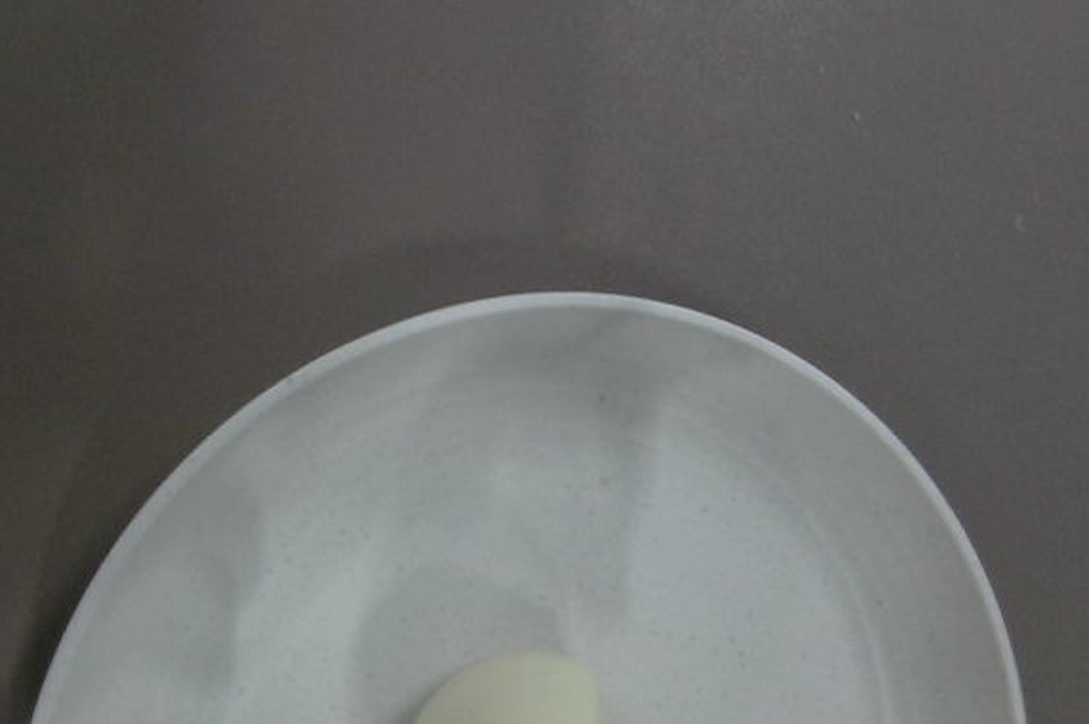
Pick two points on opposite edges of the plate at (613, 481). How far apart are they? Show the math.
Physical size: about 16.7 cm
Edges: (126, 529), (962, 529)
Size in pixels = 962 - 126 = 836 px
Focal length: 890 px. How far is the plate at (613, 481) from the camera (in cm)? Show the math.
Distance from the camera = focal length * physical size / size in pixels = 890 * 16.7 / 836 = 17.8 cm
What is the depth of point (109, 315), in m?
0.183
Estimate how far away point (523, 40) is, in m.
0.206
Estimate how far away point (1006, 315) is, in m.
0.225
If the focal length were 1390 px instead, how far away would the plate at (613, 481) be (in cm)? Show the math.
Distance from the camera = focal length * physical size / size in pixels = 1390 * 16.7 / 836 = 27.8 cm
